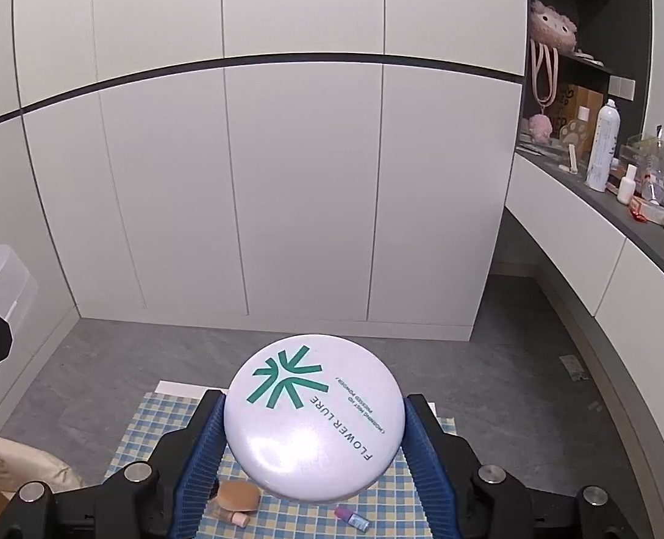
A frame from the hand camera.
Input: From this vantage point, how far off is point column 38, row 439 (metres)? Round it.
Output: ~0.92 metres
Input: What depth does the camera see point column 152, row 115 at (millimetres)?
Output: ~1056 millimetres
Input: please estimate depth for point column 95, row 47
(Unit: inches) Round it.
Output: ~36 inches
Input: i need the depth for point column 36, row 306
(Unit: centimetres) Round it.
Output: ~121 centimetres
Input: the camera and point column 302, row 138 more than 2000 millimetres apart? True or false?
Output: False
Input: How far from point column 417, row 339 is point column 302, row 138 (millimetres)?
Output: ~887 millimetres
